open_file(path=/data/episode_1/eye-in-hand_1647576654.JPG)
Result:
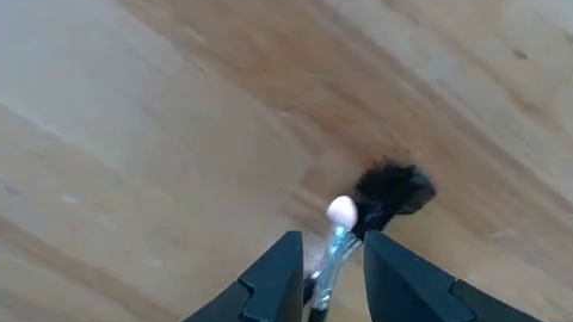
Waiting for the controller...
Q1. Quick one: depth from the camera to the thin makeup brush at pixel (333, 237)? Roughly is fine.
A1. It's 133 mm away.

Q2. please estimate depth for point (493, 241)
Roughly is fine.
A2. 140 mm or so.

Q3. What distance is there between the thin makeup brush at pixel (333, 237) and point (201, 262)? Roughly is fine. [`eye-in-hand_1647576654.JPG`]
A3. Around 48 mm.

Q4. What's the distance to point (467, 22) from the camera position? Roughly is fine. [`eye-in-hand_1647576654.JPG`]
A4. Looks like 119 mm.

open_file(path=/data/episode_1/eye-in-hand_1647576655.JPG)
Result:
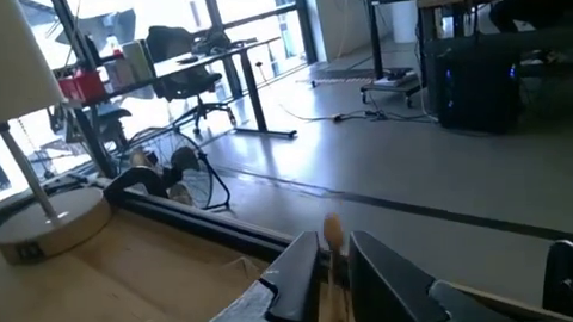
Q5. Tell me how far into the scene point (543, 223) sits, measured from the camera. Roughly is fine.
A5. Approximately 1634 mm.

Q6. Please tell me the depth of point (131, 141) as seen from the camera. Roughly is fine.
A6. About 3118 mm.

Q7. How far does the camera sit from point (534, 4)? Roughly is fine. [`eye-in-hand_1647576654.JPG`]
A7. The depth is 118 mm.

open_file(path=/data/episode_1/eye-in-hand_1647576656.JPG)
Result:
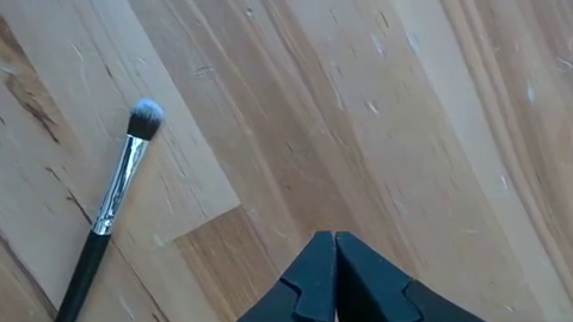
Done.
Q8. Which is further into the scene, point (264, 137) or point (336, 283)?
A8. Probably point (264, 137).

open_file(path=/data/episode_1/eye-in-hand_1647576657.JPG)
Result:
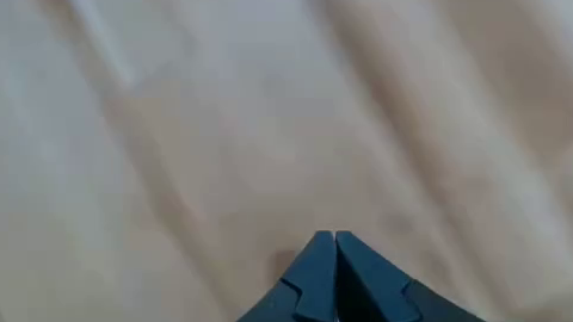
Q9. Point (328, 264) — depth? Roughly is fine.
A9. That's 82 mm.

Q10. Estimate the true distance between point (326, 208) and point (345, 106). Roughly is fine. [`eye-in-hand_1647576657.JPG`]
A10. ~43 mm

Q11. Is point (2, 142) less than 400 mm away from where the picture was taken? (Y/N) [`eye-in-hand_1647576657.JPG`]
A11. Y.

